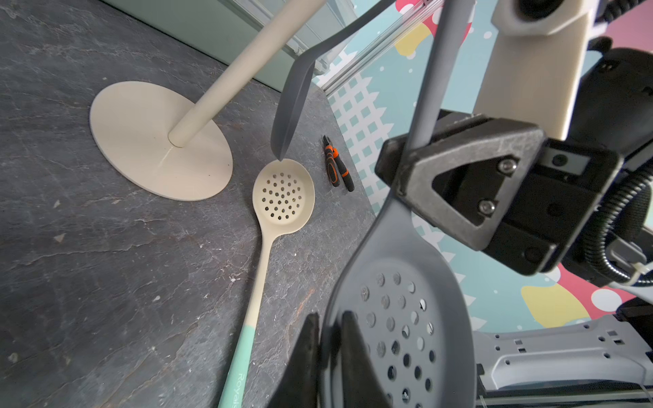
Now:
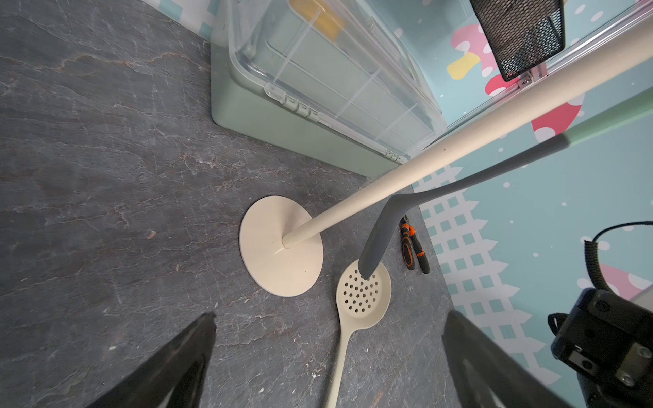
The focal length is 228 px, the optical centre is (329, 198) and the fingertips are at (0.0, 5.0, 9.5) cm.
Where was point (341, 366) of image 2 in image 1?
[264, 269]
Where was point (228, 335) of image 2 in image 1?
[87, 240]
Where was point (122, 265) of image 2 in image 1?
out of view
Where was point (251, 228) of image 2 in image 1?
[109, 116]
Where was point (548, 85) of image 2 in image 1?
out of view
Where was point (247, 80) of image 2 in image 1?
out of view
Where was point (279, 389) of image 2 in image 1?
[184, 295]
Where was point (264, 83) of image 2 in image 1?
out of view
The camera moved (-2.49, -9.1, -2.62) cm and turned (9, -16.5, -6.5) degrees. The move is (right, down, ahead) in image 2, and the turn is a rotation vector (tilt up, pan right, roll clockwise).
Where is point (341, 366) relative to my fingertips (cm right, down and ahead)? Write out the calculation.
In image 1: (264, 269)
Lens distortion: small, but non-square pixels can throw off triangulation
Depth ≈ 30.3 cm
Right of the camera ≈ 1.6 cm
Down from the camera ≈ 21.0 cm
Offset = (right, down, depth) - fingertips = (1.6, 21.0, 30.3) - (0.0, 5.0, 9.5) = (1.6, 16.0, 20.8) cm
Is that point where the fingertips would close? no
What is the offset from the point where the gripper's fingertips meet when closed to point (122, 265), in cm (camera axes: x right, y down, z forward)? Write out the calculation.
In image 1: out of view, so can't triangulate
Depth ≈ 20.3 cm
Right of the camera ≈ -18.5 cm
Down from the camera ≈ 5.6 cm
Offset = (right, down, depth) - fingertips = (-18.5, 5.6, 20.3) - (0.0, 5.0, 9.5) = (-18.5, 0.6, 10.8) cm
Is that point where the fingertips would close? no
